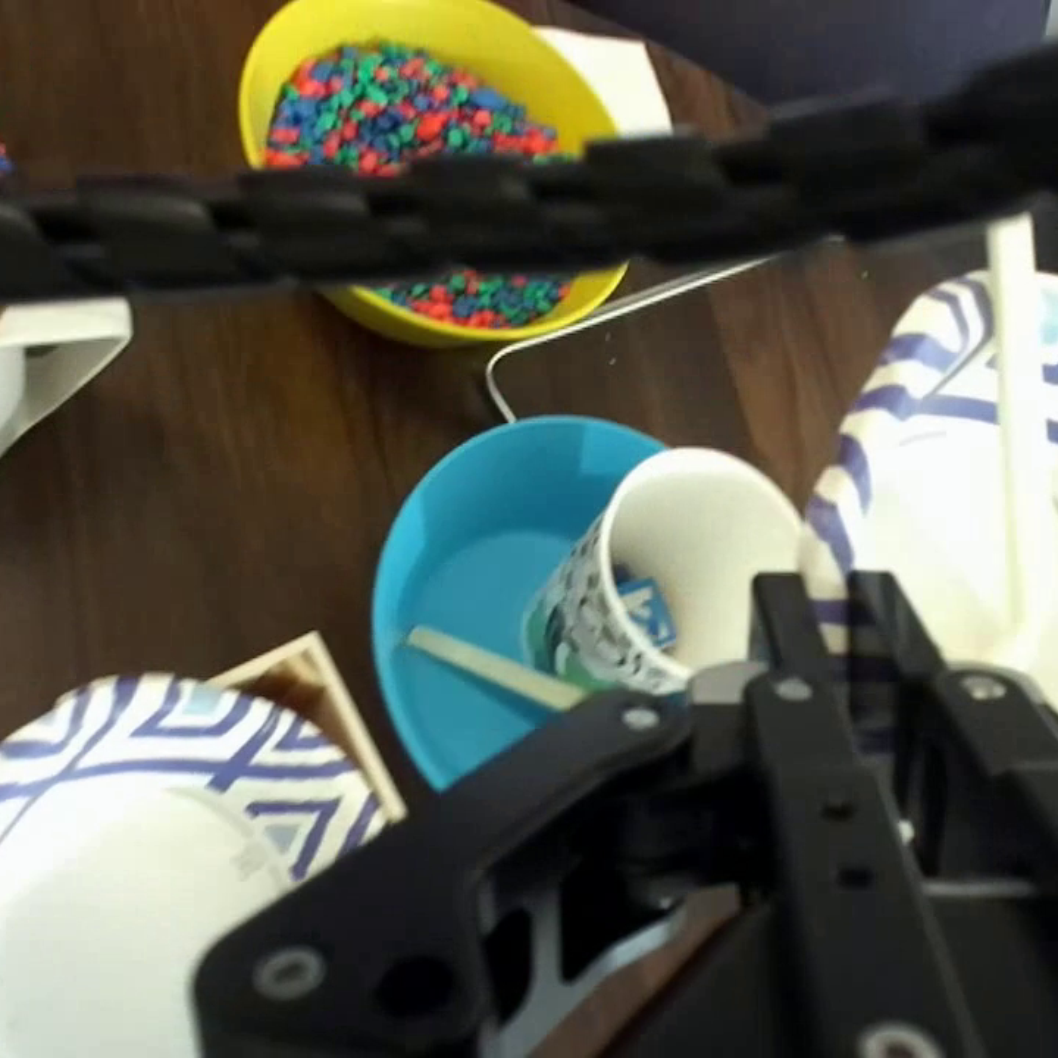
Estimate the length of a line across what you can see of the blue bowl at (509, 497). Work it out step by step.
Real size ≈ 14.4 cm
Edges: (413, 759), (556, 418)
Size in pixels = sqrt((556 - 413)^2 + (759 - 418)^2) = 370 px
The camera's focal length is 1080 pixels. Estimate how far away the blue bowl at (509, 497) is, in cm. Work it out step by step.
Depth = focal length * real size / size in pixels = 1080 * 14.4 / 370 = 42.0 cm
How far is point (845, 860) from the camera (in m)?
0.091
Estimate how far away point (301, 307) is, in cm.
47.1
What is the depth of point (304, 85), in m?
0.463
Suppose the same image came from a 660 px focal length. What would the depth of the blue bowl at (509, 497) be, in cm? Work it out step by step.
Depth = focal length * real size / size in pixels = 660 * 14.4 / 370 = 25.7 cm
